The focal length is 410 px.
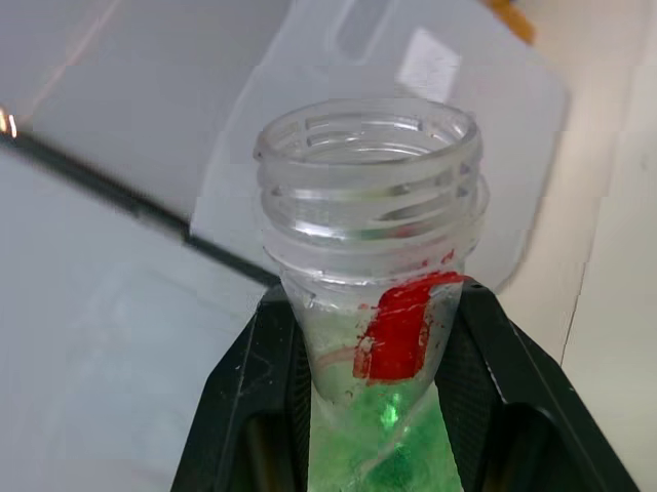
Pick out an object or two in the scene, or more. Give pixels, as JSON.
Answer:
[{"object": "juice bottle", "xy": [369, 195]}]

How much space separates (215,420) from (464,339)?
0.041 metres

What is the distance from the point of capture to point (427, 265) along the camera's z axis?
0.216ft

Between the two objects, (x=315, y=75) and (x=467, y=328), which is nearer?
(x=467, y=328)

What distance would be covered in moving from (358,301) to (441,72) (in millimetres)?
276

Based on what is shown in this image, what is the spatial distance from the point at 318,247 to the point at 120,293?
0.358m

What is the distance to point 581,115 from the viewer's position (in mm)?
348

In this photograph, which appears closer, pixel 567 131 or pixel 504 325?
pixel 504 325

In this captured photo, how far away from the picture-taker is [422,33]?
294 mm

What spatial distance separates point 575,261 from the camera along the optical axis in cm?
26.9

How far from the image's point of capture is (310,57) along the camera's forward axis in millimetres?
260

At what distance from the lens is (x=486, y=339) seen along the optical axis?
65mm

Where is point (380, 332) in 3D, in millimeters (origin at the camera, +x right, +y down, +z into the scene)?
(9, 15, 68)

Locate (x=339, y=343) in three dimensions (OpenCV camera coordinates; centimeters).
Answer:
(0.2, 1.7, 7.0)

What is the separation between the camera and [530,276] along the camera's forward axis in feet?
0.967

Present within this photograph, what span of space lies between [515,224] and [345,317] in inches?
10.71

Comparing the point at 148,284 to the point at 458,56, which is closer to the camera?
the point at 458,56

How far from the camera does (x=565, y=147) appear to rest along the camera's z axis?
33.8cm
